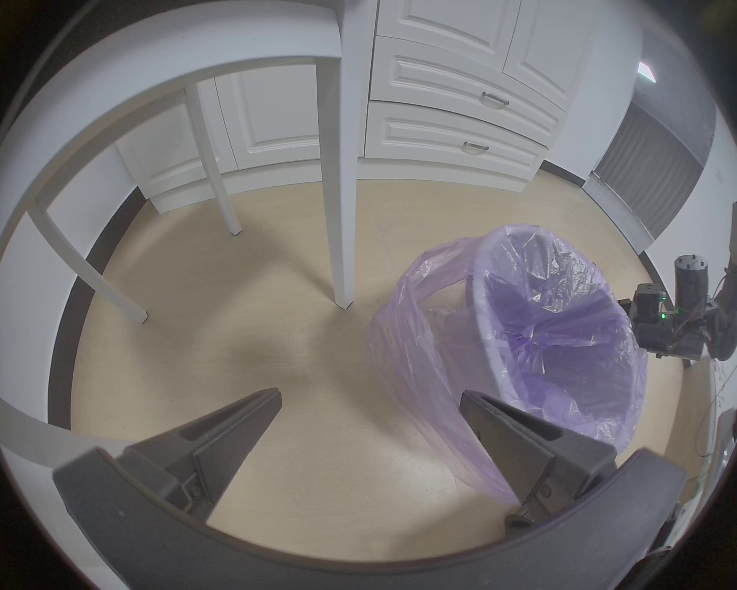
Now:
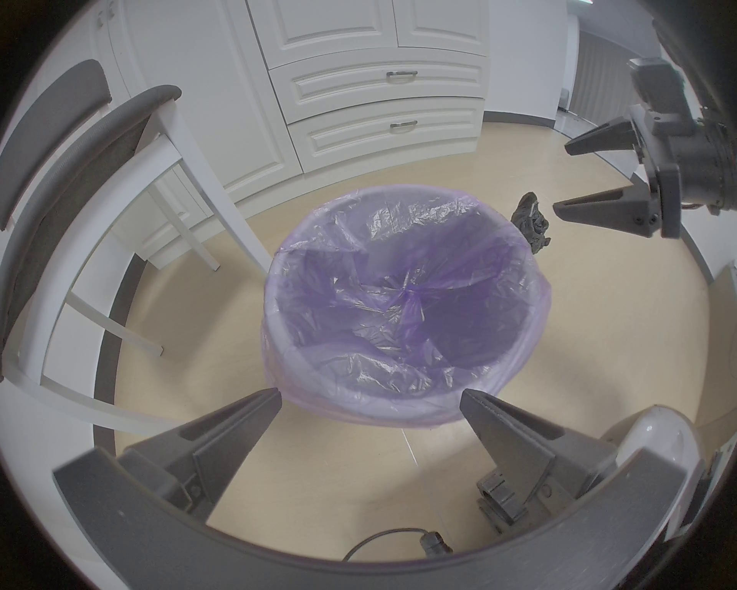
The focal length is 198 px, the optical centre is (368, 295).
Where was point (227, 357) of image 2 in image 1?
[240, 352]
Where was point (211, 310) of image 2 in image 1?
[223, 284]
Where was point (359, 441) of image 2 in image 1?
[406, 476]
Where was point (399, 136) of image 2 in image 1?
[467, 155]
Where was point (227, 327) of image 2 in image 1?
[244, 312]
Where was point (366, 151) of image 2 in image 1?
[432, 158]
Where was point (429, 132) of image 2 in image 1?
[493, 162]
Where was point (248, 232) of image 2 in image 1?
[352, 211]
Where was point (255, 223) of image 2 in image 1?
[292, 194]
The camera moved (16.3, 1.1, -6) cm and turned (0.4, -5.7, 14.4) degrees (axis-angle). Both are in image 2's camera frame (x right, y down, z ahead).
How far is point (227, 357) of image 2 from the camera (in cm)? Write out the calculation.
In image 1: (240, 352)
Lens distortion: too large to triangulate
Depth ≈ 39.0 cm
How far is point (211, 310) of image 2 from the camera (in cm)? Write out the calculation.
In image 1: (223, 284)
Lens distortion: too large to triangulate
Depth ≈ 46.9 cm
